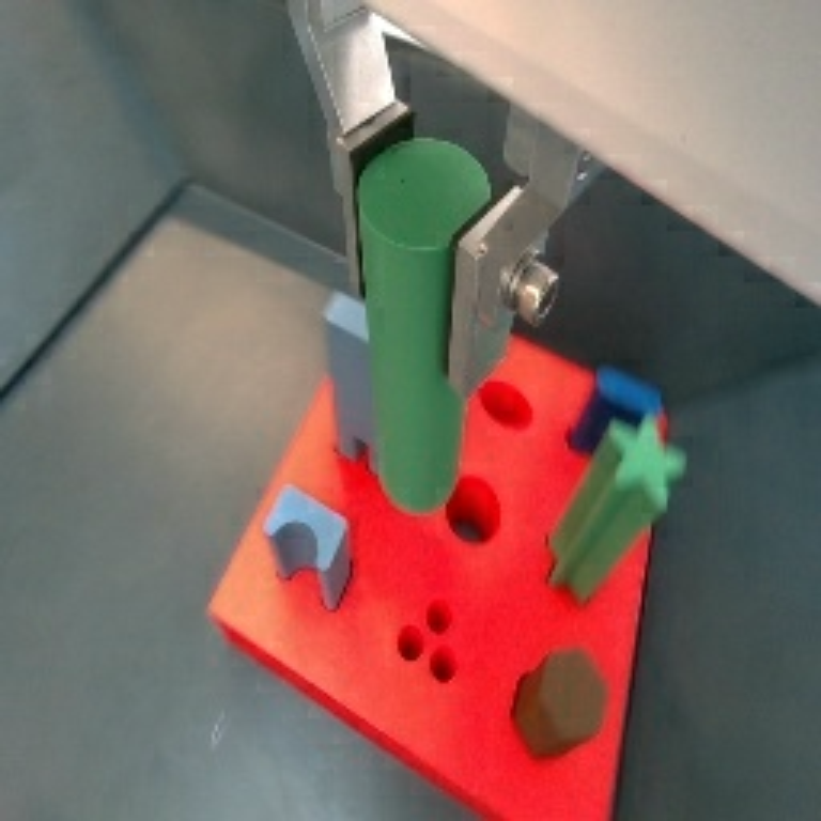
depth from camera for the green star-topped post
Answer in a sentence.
Seen from the camera, the green star-topped post lies at a depth of 22.0 centimetres.
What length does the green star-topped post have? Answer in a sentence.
Taking its longest dimension, the green star-topped post measures about 9.9 centimetres.
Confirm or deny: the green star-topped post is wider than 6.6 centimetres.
No
